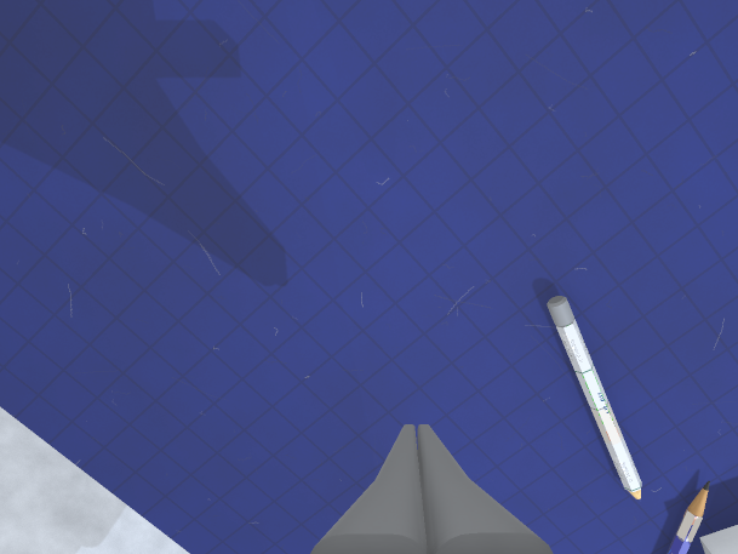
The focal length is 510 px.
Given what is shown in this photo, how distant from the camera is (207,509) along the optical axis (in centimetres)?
24.2

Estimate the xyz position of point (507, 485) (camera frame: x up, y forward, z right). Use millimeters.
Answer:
(-97, 233, 64)

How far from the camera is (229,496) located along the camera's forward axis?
0.239 m

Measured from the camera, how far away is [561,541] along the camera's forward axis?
24.1 centimetres

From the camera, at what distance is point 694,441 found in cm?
22.3

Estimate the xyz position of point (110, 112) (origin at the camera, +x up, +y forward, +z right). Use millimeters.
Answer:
(60, 191, -94)

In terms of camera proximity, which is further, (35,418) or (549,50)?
(35,418)

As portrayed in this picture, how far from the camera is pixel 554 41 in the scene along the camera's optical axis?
17.8cm

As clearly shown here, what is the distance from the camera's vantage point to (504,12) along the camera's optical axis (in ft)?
0.579

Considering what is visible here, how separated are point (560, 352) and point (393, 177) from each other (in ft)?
0.331

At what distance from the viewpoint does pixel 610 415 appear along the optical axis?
21.2 centimetres

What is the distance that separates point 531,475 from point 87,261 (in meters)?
0.212

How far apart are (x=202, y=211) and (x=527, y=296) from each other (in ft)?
0.435

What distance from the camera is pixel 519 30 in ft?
0.584

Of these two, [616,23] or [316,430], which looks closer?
[616,23]

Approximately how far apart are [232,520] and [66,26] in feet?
0.707

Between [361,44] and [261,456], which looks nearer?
[361,44]

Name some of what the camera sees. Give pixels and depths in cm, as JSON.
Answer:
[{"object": "pencil", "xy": [594, 393], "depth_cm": 20.9}]
